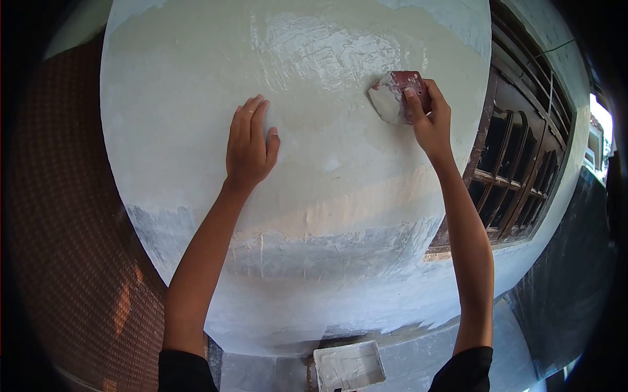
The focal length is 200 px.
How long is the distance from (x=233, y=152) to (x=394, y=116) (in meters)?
0.279

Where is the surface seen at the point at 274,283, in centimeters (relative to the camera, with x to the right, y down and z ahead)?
(-12.2, 25.7, 57.7)

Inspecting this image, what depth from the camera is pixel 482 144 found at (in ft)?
1.292

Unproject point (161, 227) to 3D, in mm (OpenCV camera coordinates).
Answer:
(-413, 73, 428)

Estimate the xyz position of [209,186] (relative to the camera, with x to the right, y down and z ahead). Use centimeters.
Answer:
(-21.0, -3.0, 36.8)

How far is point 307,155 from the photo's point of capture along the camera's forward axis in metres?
0.359

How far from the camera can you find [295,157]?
0.359 m

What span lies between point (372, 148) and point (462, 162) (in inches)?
10.00

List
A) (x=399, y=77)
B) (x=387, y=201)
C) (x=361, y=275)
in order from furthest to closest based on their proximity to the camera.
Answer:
(x=361, y=275) > (x=387, y=201) > (x=399, y=77)

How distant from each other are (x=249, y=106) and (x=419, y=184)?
0.381m

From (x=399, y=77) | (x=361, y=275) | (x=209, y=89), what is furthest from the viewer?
(x=361, y=275)

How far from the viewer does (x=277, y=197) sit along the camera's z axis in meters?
0.403

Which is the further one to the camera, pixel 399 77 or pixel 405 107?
pixel 405 107

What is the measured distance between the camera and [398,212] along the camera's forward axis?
451mm

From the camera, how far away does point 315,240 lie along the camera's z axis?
47.7 centimetres

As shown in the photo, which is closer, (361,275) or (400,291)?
(361,275)

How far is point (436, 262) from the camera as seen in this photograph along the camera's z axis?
1.916 ft

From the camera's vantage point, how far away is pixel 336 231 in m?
0.467

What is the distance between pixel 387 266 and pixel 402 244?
95 mm

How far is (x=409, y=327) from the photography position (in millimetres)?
993

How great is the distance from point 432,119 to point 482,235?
19.8cm

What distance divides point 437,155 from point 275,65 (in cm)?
28.9
